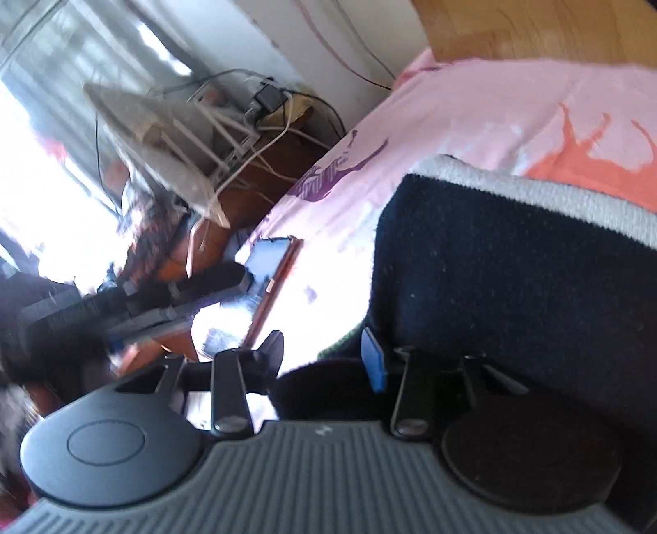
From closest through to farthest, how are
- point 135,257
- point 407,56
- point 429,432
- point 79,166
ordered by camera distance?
1. point 429,432
2. point 407,56
3. point 135,257
4. point 79,166

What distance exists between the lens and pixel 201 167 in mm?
562

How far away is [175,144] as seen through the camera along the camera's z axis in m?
0.505

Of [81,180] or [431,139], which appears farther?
[81,180]

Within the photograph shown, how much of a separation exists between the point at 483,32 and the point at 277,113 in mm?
418

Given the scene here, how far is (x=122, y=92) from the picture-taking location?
1.360 feet

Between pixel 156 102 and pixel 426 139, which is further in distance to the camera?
pixel 156 102

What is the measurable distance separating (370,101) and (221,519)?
631mm

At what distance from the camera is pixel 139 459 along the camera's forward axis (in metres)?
0.044

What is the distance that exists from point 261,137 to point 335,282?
420 mm

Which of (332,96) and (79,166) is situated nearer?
(332,96)

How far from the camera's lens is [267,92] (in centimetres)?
52.4

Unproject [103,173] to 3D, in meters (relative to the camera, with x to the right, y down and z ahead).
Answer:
(-0.929, -0.420, 0.952)

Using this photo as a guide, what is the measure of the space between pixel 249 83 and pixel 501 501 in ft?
2.354

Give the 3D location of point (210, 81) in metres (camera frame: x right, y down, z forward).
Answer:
(-0.320, -0.519, 0.655)

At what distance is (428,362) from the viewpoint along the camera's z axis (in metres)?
0.086

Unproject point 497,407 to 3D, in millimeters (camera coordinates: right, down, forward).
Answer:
(40, 31, 60)

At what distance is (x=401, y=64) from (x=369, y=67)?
0.073 metres

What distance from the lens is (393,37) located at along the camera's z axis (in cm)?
37.4

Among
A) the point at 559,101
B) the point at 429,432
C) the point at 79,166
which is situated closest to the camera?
the point at 429,432

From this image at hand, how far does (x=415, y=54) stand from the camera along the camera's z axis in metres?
0.380

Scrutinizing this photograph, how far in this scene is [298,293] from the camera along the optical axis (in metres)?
0.298

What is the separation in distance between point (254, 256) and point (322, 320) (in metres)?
0.176
